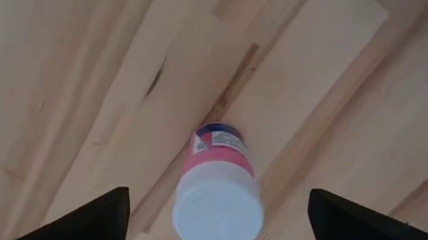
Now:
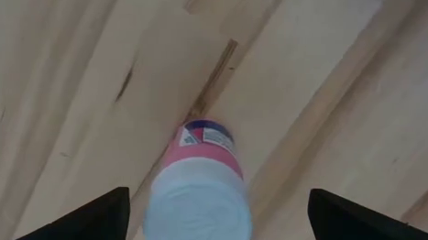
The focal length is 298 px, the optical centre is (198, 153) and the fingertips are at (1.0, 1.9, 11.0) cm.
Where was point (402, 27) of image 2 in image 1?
[407, 37]
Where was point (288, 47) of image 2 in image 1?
[304, 51]
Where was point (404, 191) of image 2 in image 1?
[401, 183]
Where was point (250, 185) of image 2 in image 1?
[262, 178]
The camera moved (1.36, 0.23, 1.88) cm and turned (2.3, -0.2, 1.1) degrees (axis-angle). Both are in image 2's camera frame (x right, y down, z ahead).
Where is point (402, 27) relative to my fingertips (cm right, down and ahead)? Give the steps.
In image 1: (407, 37)
Lens distortion: small
With the camera's turn undone = (407, 37) rotated by (-2.3, 0.2, -1.1) degrees = (403, 46)
Parallax in y = 46 - 27 = 19 px
Pixels from centre = 46 - 153 = -107 px
Depth = (focal length * move down - pixels from centre * move ahead) / parallax = (298 * 0.23 - (-107) * 1.88) / 19 = (68.54 - (-201.16)) / 19 = 269.7 / 19 = 14.2 cm
Right of the camera ~ 9.9 cm
Down from the camera ~ -6.1 cm
Offset = (right, down, depth) - fingertips = (9.9, -6.1, 14.2) - (1.0, 1.9, 11.0) = (8.9, -8.0, 3.2) cm
Is that point where the fingertips would close? no
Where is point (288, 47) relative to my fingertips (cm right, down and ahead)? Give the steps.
In image 1: (304, 51)
Lens distortion: small
With the camera's turn undone = (304, 51) rotated by (-2.3, 0.2, -1.1) degrees = (302, 62)
Parallax in y = 62 - 47 = 15 px
Pixels from centre = 62 - 153 = -91 px
Depth = (focal length * move down - pixels from centre * move ahead) / parallax = (298 * 0.23 - (-91) * 1.88) / 15 = (68.54 - (-171.08)) / 15 = 239.62 / 15 = 16.0 cm
Right of the camera = (x - centre x) * depth / focal length = (288 - 198) * 16.0 / 298 = 4.8 cm
Down from the camera = (y - centre y) * depth / focal length = (47 - 153) * 16.0 / 298 = -5.7 cm
Offset = (right, down, depth) - fingertips = (4.8, -5.7, 16.0) - (1.0, 1.9, 11.0) = (3.8, -7.6, 5.0) cm
Is that point where the fingertips would close? no
